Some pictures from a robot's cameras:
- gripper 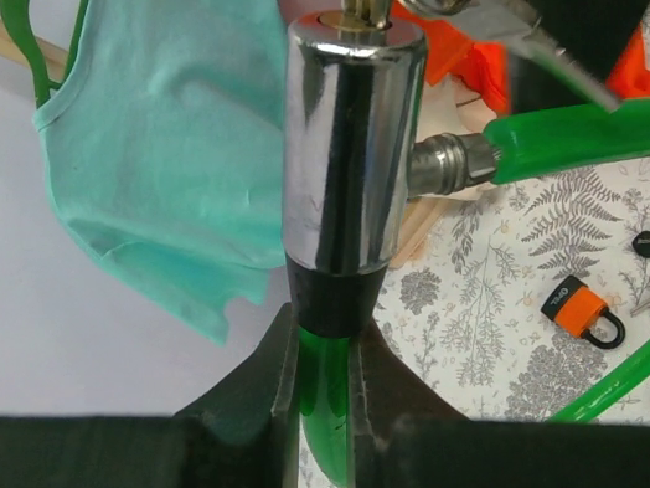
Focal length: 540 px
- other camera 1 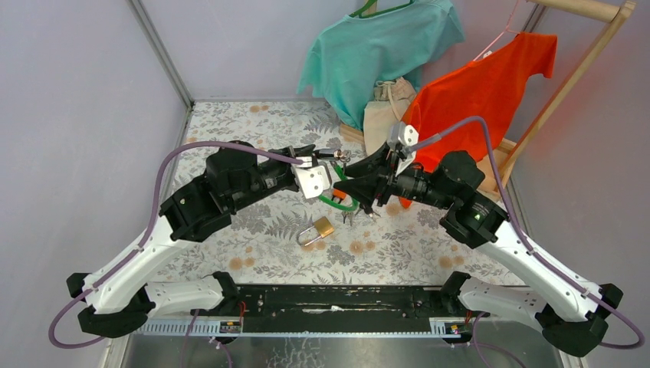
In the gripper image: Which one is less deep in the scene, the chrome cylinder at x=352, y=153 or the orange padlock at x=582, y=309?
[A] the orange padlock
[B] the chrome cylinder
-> B
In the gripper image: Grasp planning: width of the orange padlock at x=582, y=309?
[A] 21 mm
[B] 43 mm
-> B
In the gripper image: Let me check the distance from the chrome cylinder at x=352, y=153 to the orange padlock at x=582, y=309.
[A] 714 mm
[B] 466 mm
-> B
